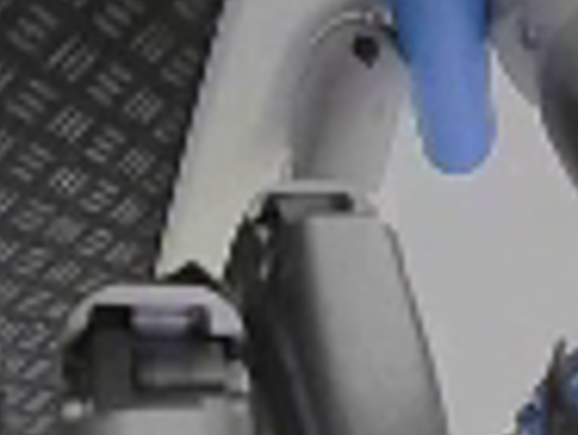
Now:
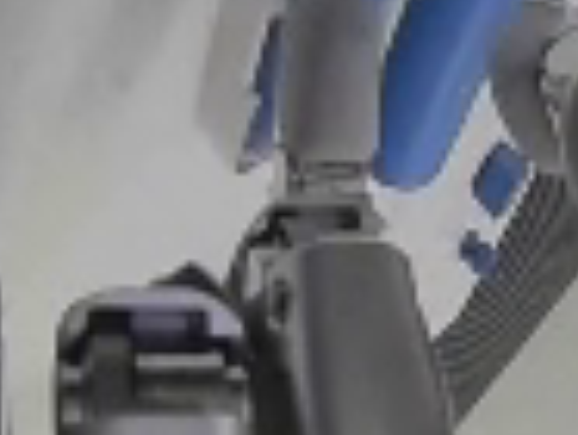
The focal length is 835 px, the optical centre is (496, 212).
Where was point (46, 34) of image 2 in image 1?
out of view
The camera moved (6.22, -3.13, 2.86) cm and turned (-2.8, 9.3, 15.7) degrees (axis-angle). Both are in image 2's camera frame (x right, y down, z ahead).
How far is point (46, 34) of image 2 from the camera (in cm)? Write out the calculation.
In image 1: out of view, so can't triangulate
Depth by eye ≈ 11.7 cm
